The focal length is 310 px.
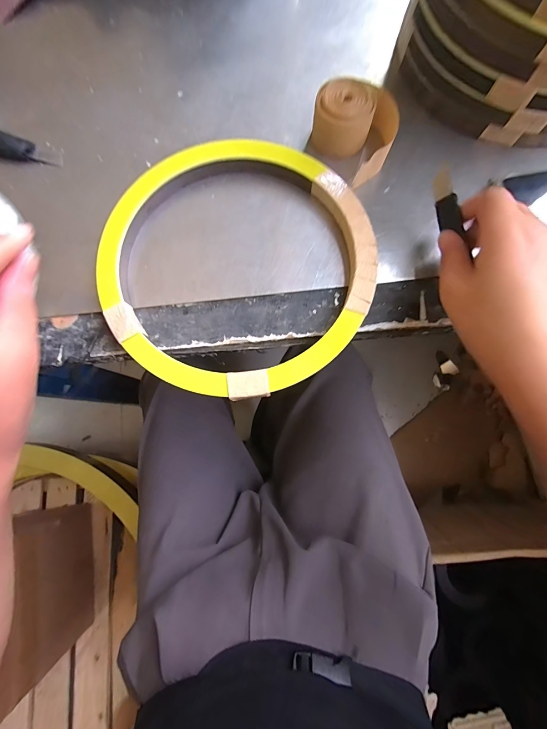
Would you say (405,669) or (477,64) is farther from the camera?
(405,669)

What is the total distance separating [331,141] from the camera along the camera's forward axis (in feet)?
0.917

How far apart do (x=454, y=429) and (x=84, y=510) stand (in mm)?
1067

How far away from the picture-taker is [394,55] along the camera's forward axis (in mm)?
312

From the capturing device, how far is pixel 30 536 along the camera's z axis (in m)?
0.616

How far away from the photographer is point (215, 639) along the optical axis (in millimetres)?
303

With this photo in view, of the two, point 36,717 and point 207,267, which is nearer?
point 207,267

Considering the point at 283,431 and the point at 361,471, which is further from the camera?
the point at 283,431

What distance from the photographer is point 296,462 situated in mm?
456

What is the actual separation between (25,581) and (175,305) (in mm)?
698

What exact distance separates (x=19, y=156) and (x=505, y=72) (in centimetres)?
42.0

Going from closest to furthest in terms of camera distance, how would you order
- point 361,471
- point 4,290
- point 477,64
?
point 4,290, point 477,64, point 361,471

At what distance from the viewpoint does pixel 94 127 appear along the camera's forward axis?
0.976ft

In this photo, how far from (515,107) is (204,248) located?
28.3 cm

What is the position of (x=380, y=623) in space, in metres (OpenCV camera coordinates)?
(0.111, 0.269, 0.321)

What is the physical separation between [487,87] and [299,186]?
16.6cm

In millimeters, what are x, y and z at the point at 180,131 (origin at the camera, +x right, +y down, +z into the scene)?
(-91, -227, 302)

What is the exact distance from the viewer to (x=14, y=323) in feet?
0.576

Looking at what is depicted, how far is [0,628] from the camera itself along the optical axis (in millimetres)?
235

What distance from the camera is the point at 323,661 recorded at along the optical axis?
11.29 inches

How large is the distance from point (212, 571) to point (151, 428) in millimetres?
213

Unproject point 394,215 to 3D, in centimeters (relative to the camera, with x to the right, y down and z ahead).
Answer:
(10.8, -13.4, 27.9)

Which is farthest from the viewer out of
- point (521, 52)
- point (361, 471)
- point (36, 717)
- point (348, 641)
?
point (36, 717)
